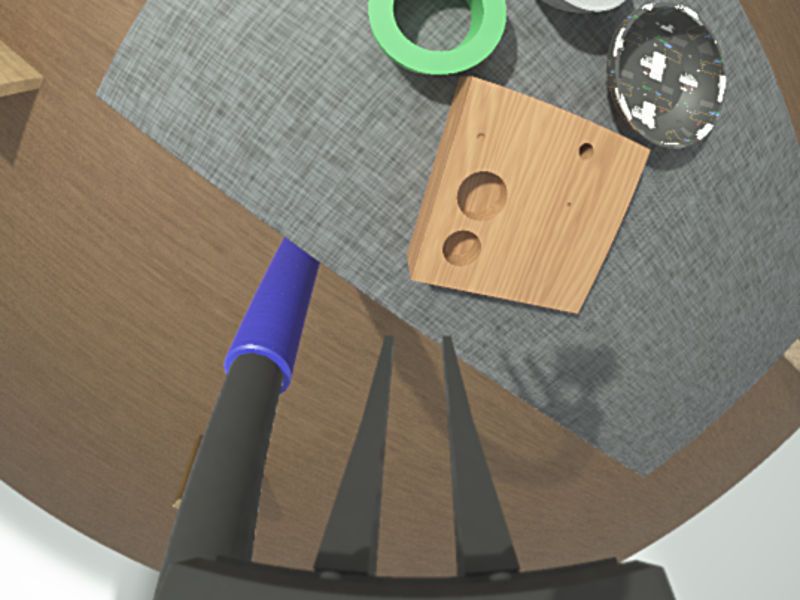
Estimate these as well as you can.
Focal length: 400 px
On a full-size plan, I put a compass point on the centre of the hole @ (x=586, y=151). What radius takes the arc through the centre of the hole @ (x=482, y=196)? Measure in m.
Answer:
approx. 0.109 metres
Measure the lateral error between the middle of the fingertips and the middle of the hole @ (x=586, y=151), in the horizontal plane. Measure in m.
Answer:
approx. 0.183 metres
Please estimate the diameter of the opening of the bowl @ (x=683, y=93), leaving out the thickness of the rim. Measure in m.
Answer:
approx. 0.147 metres
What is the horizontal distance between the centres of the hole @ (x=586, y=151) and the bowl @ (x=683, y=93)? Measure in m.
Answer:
approx. 0.137 metres
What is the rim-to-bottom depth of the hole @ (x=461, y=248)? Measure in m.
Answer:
approx. 0.027 metres
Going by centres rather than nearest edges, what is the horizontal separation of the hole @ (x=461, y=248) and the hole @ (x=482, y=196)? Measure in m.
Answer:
approx. 0.054 metres
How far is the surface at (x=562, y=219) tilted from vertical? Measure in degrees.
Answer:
approx. 90 deg
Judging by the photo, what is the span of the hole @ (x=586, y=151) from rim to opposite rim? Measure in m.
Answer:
approx. 0.017 metres
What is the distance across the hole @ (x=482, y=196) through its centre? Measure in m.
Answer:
approx. 0.047 metres
